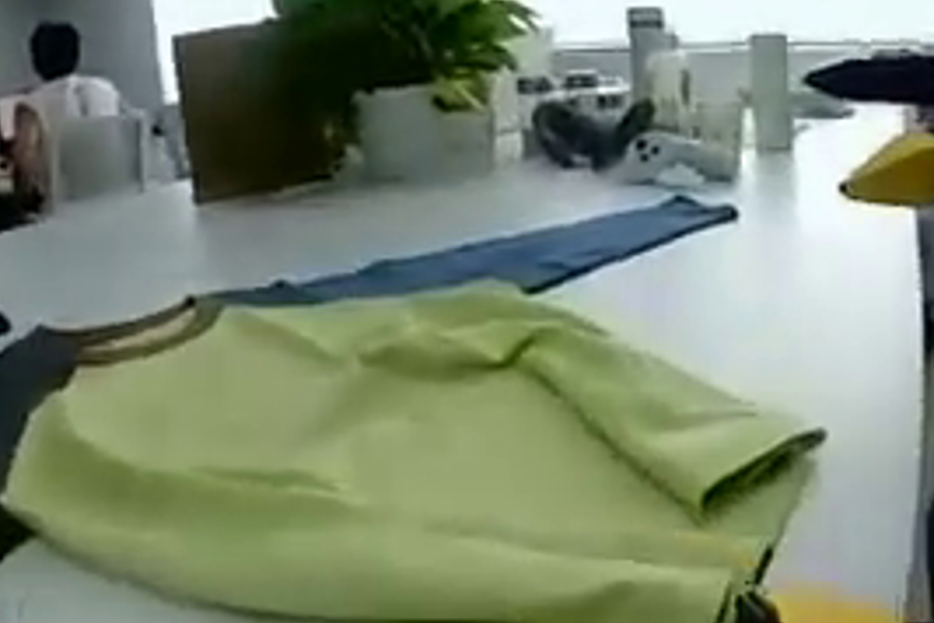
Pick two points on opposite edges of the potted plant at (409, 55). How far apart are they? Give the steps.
Physical span ≈ 32.5 cm
Opposite edges: (276, 26), (498, 76)
Span in pixels = √((498 - 276)² + (76 - 26)²) = 228 px
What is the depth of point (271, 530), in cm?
24.3
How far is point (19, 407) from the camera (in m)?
0.367
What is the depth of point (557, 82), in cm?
107.8
